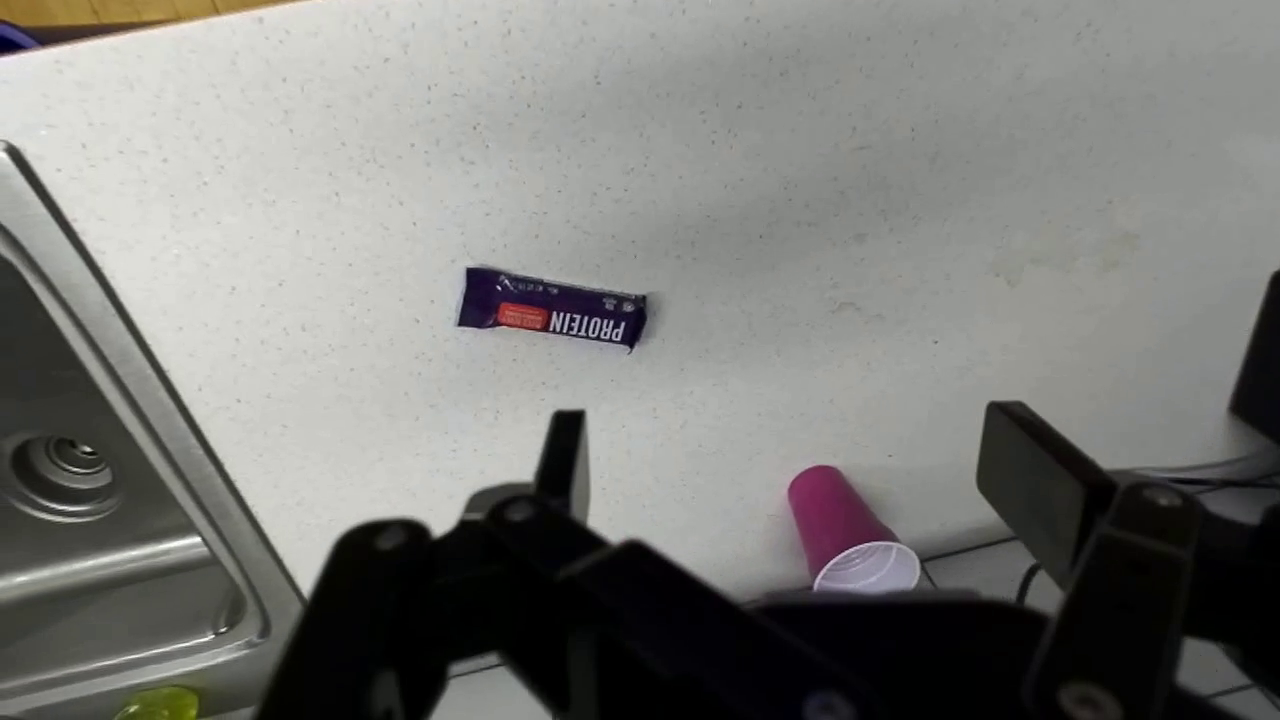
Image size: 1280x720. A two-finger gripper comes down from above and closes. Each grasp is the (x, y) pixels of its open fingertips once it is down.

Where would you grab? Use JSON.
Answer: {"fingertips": [[541, 253], [568, 350]]}

